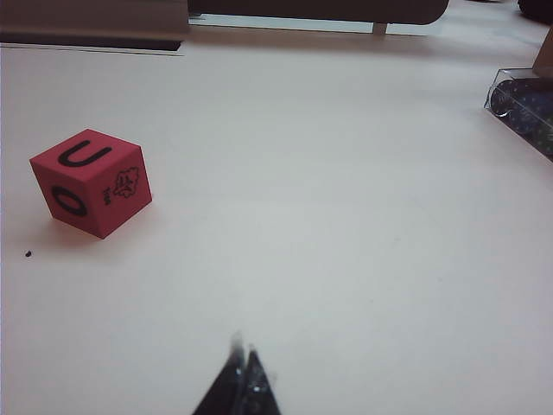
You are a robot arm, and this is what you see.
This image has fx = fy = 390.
Input: Check: point (450, 277) nearer than 10 centimeters to camera?
Output: No
Input: In this picture, how far from the camera is point (276, 268)?
Output: 26.3 centimeters
Input: What's the 3D distance point (268, 311) to point (35, 96)?
Output: 39.6 centimeters
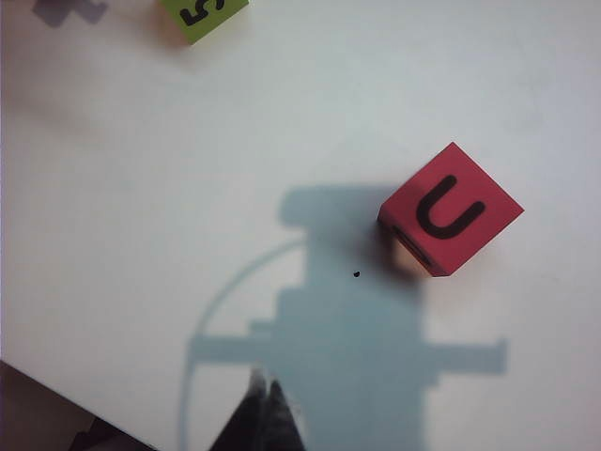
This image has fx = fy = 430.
Input: Check: point (528, 91) nearer than 63 centimeters to camera?
Output: Yes
Input: In this picture, how far from the camera is point (303, 69)?
Output: 29.4 centimeters
Input: What's the 3D distance point (528, 91) to point (88, 243)?
Output: 30.7 centimeters
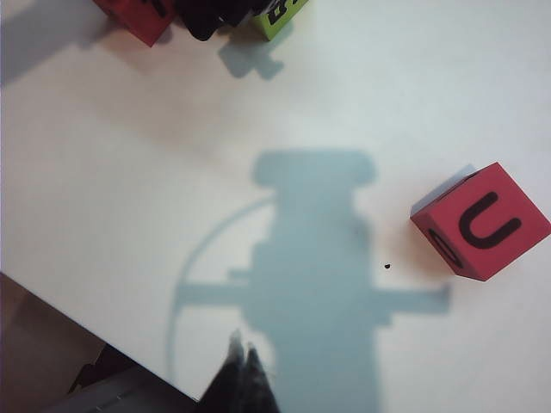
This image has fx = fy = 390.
Input: Check: point (13, 292) nearer than 190 centimeters to camera?
Output: Yes
Input: In this picture, how far from the camera is point (21, 372)?
Output: 109.2 centimeters
Input: What's the 3D distance point (337, 290) to point (21, 372)?
Output: 118.6 centimeters
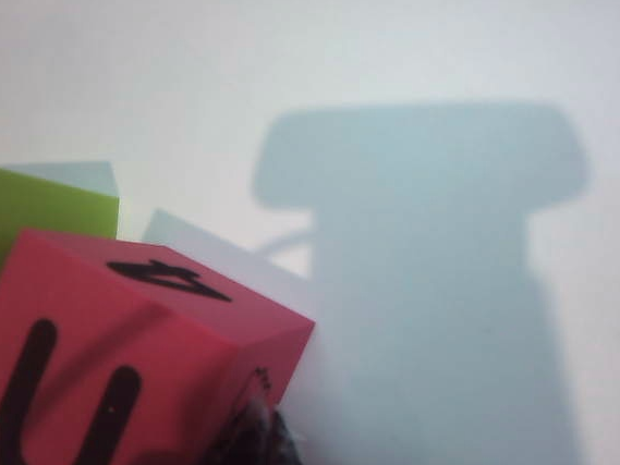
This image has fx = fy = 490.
Input: Check: point (292, 56) nearer than 30 centimeters to camera?
Output: Yes
Input: In this picture, how far from the camera is point (44, 208)?
Output: 12.1 centimeters
Input: What's the 3D distance point (618, 448) to point (94, 47)?
Output: 17.6 centimeters
